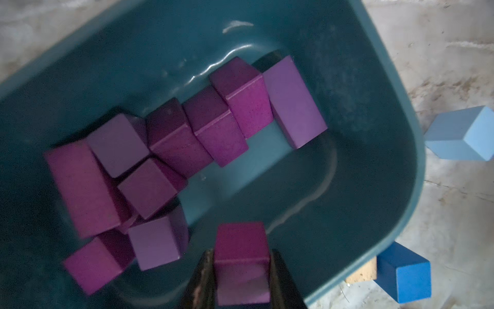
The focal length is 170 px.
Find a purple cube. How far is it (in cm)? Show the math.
Position in the image: (297, 115)
Edge pixels: (272, 66), (310, 140)
Size in the image = √((310 − 272)² + (140 − 66)²) = 83 px
True size ≈ 5.8 cm
Distance from the camera = focal length × true size / size in the image = 170 × 5.8 / 83 = 11.9 cm
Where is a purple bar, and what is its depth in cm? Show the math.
Position in the image: (175, 145)
Edge pixels: (155, 110), (193, 174)
Size in the image = √((193 − 155)² + (174 − 110)²) = 74 px
True size ≈ 5.4 cm
Distance from the camera = focal length × true size / size in the image = 170 × 5.4 / 74 = 12.4 cm
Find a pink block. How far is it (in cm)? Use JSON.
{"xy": [95, 202], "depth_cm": 11.3}
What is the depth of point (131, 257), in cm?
13.3
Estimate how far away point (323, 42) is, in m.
0.108
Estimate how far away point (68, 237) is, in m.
0.135
